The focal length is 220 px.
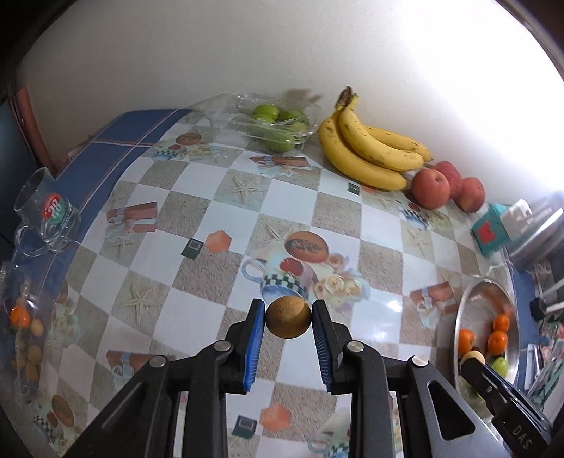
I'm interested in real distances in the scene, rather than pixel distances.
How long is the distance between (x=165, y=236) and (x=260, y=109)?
291 mm

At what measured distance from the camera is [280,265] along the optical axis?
0.240 m

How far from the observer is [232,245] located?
244 millimetres

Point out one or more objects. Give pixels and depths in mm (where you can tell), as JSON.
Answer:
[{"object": "fruit bag", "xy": [25, 335]}, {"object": "bowl", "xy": [460, 317], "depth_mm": 198}, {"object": "small brown round fruit", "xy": [288, 319], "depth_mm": 111}, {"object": "glass mug", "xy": [49, 215]}]

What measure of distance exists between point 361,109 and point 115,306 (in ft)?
1.660

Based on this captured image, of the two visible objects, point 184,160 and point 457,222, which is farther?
point 457,222

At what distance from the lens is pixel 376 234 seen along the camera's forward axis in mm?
275

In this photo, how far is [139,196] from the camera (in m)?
0.257

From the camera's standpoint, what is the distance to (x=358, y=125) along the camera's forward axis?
0.927ft

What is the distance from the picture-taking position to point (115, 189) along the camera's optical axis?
0.256 m

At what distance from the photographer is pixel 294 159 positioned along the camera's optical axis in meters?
0.333

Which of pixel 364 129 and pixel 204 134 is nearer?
pixel 364 129

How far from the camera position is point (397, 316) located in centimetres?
22.6

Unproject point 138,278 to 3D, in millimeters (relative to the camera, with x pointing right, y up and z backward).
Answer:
(-171, -35, -207)

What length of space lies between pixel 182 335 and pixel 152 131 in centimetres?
41.0

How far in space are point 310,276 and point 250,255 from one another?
2.80 inches

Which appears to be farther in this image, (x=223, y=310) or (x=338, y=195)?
(x=338, y=195)

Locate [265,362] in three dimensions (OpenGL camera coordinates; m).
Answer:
(-0.019, -0.110, -0.188)
